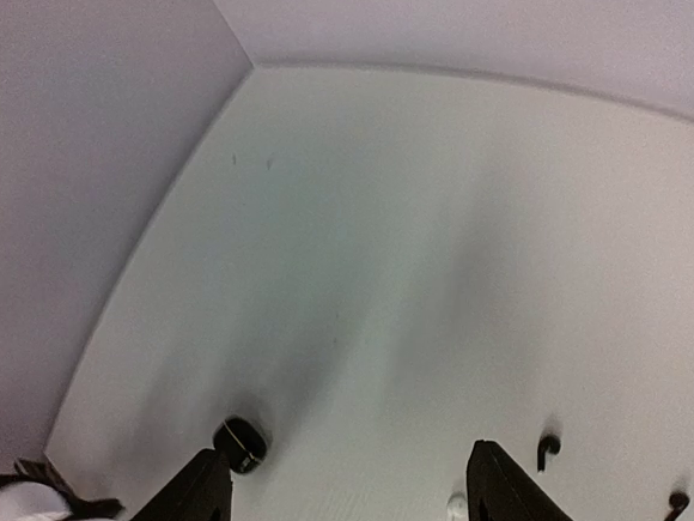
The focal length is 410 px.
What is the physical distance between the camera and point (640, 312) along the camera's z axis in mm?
288

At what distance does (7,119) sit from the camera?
0.339 m

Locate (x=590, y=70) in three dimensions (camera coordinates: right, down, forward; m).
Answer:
(0.293, -0.229, 0.400)

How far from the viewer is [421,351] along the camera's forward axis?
0.336 metres

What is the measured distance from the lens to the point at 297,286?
39.6cm

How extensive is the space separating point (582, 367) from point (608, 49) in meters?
0.370

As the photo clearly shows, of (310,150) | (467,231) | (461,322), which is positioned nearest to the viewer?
(461,322)

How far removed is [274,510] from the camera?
1.032 feet

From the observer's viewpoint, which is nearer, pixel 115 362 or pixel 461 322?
pixel 461 322

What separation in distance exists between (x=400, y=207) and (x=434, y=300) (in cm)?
10.0

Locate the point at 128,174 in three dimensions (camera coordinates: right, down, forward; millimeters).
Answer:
(-309, -122, 519)

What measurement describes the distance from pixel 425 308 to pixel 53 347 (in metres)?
0.494

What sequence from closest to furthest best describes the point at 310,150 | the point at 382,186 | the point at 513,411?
the point at 513,411 < the point at 382,186 < the point at 310,150

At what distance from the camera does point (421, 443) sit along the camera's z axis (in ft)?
1.003

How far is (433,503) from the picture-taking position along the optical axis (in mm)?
283

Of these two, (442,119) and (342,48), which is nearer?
(442,119)

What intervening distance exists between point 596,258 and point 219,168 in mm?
437

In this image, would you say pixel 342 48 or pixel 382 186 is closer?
pixel 382 186

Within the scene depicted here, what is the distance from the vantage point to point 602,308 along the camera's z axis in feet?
0.988

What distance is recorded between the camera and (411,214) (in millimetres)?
390

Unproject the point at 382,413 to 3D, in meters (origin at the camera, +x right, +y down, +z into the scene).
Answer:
(0.029, 0.127, 0.325)

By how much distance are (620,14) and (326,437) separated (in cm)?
53.0

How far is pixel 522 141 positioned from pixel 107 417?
55.5cm
